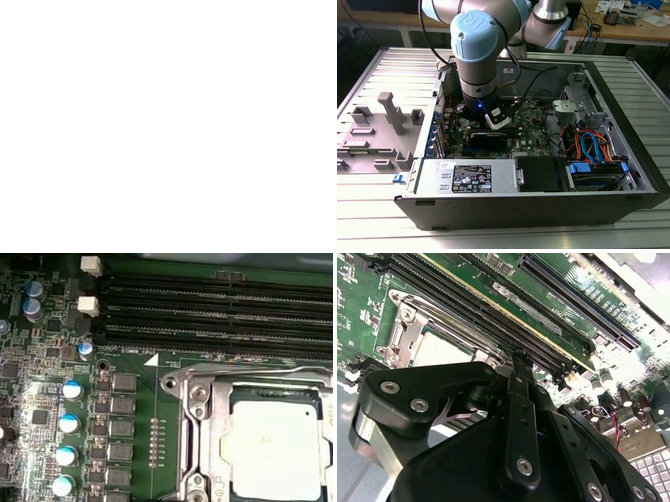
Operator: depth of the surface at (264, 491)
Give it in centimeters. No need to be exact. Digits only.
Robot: 17
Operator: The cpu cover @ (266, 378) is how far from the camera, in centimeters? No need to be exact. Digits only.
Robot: 18
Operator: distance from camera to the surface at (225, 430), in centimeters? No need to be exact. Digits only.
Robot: 17
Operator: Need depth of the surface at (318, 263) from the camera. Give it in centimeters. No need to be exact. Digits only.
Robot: 19
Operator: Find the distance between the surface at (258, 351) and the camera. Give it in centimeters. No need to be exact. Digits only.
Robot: 18
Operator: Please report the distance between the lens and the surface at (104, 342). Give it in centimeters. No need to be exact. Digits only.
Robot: 17
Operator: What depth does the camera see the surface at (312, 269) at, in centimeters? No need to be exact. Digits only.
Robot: 20
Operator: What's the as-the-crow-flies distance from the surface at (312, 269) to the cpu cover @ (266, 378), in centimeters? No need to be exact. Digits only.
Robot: 6
